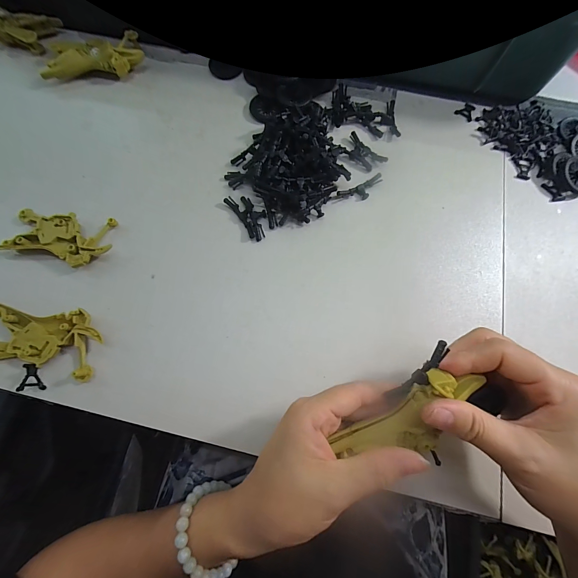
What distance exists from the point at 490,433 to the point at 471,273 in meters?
0.160

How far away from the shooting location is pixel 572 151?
30.1cm

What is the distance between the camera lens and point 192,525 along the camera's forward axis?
182 millimetres

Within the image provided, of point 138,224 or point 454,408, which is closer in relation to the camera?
point 454,408

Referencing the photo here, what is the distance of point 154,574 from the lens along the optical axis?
191 mm

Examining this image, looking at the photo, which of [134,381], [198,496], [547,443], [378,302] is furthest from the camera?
[378,302]

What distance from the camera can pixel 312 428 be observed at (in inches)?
6.62

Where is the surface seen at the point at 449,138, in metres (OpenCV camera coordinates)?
(0.176, -0.165, 0.315)

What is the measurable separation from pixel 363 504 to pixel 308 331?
0.883 ft

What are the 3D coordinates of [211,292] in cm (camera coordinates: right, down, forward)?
(-6.9, 0.3, 25.5)

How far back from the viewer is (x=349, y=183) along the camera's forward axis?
0.945 ft

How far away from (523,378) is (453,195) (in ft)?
0.666

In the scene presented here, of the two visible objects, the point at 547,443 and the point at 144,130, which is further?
the point at 144,130

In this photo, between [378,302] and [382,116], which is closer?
[378,302]

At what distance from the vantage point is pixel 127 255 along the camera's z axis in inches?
10.46

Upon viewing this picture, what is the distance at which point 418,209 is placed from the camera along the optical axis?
11.24 inches

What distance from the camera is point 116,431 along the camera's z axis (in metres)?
0.566

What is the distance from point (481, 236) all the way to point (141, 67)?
1.381 ft

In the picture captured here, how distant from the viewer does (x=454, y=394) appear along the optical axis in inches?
6.66

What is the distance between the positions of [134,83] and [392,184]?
314 mm

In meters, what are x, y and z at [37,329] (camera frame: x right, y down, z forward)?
(-0.204, 0.033, 0.234)

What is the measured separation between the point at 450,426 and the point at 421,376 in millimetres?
28

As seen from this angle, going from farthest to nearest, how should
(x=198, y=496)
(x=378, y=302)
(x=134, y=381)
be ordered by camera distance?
(x=378, y=302)
(x=134, y=381)
(x=198, y=496)
